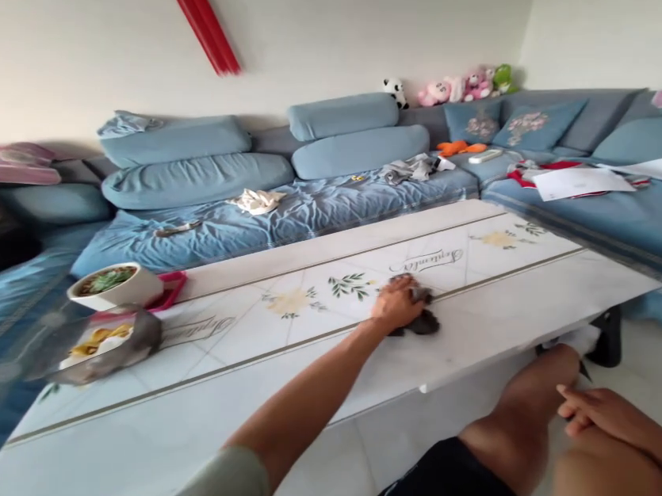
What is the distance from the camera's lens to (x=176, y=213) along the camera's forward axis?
1.457 meters

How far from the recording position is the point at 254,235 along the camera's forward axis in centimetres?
112.9

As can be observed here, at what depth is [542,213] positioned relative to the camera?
0.866m

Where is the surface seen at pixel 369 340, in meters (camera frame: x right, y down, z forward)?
(0.067, 0.203, 0.409)

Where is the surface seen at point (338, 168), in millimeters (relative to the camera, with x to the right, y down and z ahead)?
(58, -646, 1517)

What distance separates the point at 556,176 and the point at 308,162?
1.272 meters

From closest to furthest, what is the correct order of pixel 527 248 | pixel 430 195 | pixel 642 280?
1. pixel 642 280
2. pixel 527 248
3. pixel 430 195

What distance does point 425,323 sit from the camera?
461 millimetres

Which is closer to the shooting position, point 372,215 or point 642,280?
point 642,280

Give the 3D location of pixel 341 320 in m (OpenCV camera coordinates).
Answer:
(0.027, 0.204, 0.534)

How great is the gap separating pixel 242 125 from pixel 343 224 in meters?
0.988

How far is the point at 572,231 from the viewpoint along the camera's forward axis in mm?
770

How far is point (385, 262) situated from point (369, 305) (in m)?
0.173

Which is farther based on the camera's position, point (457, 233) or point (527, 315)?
point (457, 233)

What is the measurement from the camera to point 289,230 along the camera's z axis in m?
1.131

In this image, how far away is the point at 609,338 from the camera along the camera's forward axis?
0.586 meters

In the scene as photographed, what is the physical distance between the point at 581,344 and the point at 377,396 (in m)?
0.680

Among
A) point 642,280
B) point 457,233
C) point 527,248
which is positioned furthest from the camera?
point 457,233

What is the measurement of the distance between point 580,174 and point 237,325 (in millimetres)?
1368

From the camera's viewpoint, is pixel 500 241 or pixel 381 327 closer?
pixel 381 327

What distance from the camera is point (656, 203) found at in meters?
0.643

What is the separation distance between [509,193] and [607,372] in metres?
0.926

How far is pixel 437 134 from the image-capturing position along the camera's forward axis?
152.7 centimetres
